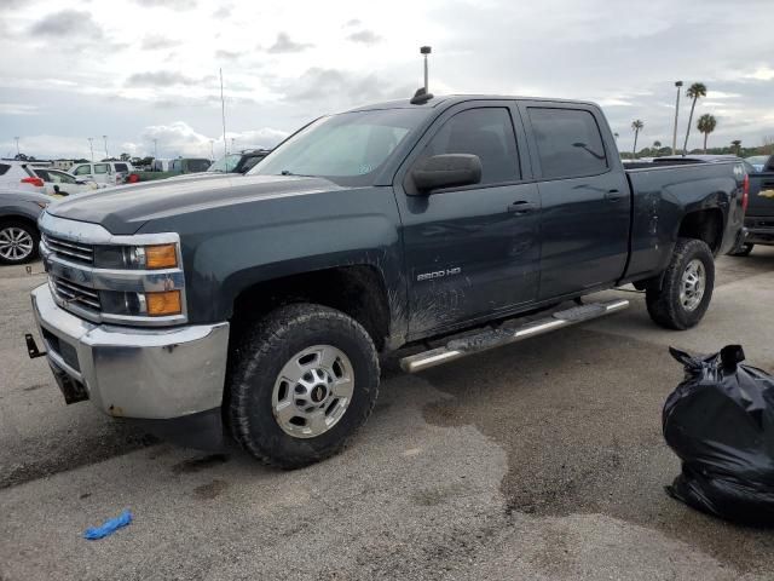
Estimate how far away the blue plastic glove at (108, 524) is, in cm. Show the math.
Edge pixels: (84, 538), (132, 515)
Physical size ≈ 23.2 cm
Size in pixels = √((132 - 84)² + (538 - 515)²) = 53 px
Focal length ≈ 650 px
Depth = focal length × physical size / size in pixels = 650 × 23.2 / 53 = 284.5 cm
